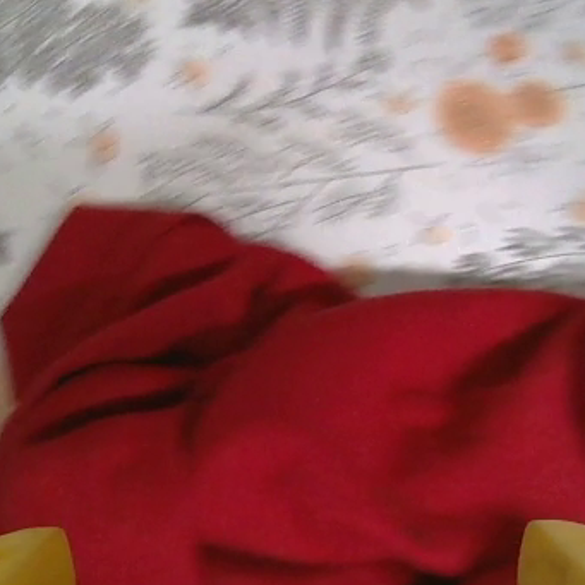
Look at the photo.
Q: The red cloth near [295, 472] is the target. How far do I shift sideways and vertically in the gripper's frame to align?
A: 0.1 in to the right, 2.9 in down.
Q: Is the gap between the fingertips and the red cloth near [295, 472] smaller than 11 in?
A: Yep.
